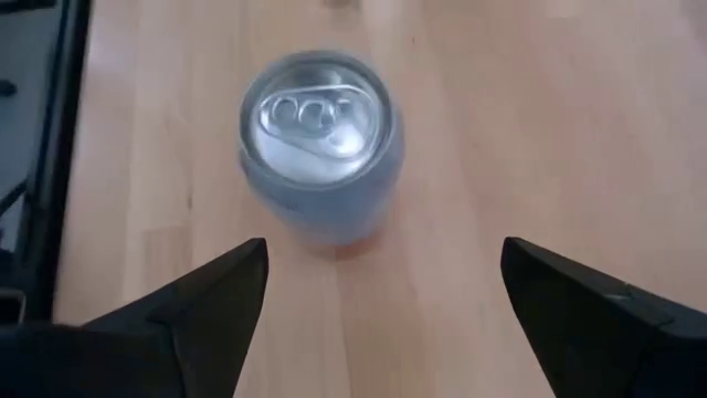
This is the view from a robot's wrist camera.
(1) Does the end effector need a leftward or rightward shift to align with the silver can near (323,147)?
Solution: Left!
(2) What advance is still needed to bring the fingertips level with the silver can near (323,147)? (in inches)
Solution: About 1.4in.
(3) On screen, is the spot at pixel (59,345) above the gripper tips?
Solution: No.
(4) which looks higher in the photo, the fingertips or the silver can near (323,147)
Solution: The silver can near (323,147).
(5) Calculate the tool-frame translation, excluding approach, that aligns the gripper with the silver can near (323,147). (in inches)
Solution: Left 0.9in and up 1.0in.
